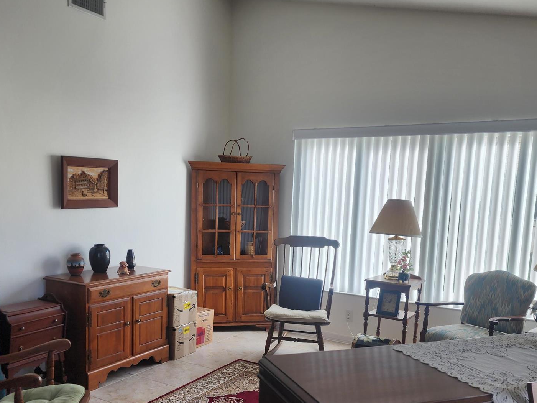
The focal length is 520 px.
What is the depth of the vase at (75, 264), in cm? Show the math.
Opposite edges: (75, 253), (75, 276)
Actual size ≈ 17.0 cm
Apparent size = 276 - 253 = 23 px
Distance from the camera = focal length · actual size / apparent size = 520 · 17.0 / 23 = 384.3 cm
